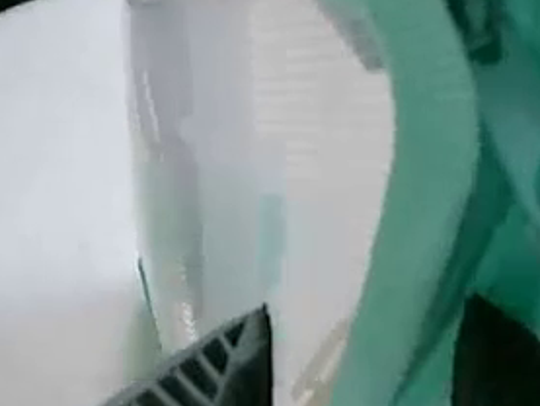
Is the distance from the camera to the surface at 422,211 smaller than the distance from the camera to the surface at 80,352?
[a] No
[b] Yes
[b]
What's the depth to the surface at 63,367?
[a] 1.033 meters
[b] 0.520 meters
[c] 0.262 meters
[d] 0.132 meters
[c]
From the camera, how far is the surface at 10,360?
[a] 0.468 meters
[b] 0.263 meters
[b]
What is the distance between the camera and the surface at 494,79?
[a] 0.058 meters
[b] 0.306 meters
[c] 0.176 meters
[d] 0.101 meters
[d]
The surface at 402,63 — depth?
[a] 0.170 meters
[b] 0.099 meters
[b]
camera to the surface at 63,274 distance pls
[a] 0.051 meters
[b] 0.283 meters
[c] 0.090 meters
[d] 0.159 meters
[b]
